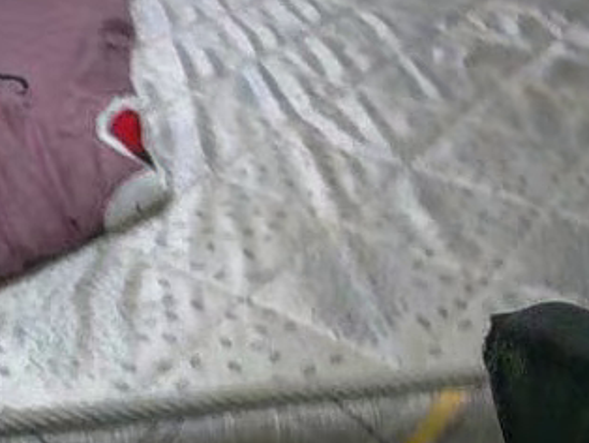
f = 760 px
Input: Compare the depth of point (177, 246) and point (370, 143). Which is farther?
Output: point (370, 143)
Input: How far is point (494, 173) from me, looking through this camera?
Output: 0.587 metres
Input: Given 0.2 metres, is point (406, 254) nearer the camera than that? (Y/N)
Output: N
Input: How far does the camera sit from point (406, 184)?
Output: 0.558 metres
